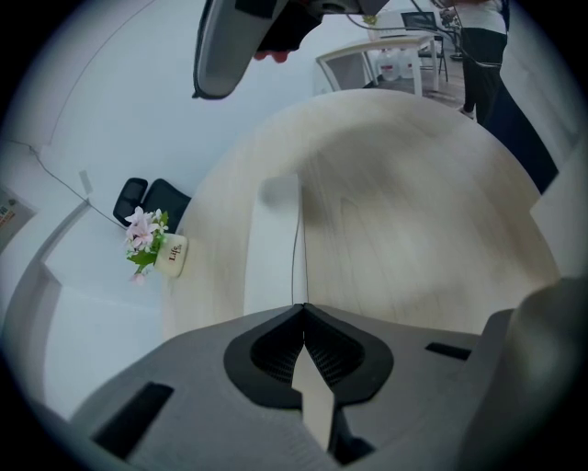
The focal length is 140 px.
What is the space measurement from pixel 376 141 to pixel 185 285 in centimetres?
46.3

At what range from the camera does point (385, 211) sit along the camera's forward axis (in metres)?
0.105

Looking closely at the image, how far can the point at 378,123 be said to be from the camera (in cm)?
14.0

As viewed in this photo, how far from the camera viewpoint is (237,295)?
0.164 meters

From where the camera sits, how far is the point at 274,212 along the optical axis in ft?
0.493

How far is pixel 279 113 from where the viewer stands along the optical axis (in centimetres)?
35.2

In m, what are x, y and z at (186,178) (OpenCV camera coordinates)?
(-0.892, -0.461, 0.903)

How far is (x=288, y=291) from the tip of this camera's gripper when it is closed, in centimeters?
2.1

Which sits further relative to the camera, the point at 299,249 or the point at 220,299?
the point at 220,299

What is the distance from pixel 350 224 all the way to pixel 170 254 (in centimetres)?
42.7

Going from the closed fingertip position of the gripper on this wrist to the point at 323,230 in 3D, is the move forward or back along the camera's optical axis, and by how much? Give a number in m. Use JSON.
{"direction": "forward", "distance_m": 0.021}

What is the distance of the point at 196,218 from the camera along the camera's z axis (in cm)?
38.0

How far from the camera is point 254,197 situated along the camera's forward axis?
221mm

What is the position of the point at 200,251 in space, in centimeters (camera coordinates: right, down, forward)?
(-21.7, 3.6, 27.4)

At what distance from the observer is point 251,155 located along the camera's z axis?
1.022 ft

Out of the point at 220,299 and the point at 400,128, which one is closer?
the point at 400,128

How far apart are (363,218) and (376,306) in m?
0.072

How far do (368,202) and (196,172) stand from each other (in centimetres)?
128.6

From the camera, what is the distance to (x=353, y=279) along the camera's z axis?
10.2 cm

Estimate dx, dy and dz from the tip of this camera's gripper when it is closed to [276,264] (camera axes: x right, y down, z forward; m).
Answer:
(-0.029, -0.025, 0.023)

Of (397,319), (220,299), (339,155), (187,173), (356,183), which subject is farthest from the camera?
(187,173)

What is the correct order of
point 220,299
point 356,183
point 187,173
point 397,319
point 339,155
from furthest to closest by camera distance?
point 187,173 → point 220,299 → point 339,155 → point 356,183 → point 397,319

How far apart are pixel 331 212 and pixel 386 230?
5.4 cm

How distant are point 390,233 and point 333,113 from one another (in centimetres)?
24.3

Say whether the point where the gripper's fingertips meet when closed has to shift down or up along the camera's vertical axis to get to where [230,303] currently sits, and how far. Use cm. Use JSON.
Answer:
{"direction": "down", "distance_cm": 3.8}

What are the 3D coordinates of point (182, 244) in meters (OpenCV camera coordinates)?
(-0.326, 0.024, 0.328)

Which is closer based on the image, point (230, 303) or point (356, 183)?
point (356, 183)
